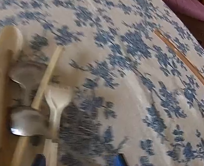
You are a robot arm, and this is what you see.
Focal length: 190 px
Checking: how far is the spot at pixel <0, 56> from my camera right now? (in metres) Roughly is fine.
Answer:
0.20 m
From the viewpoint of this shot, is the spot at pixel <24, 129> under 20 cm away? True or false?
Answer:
true
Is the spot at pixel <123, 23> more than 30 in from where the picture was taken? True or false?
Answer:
false
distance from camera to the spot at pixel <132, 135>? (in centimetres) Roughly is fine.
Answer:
20 cm
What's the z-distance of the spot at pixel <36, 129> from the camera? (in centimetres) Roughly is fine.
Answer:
16 cm
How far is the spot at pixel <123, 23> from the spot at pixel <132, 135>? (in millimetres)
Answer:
216 mm
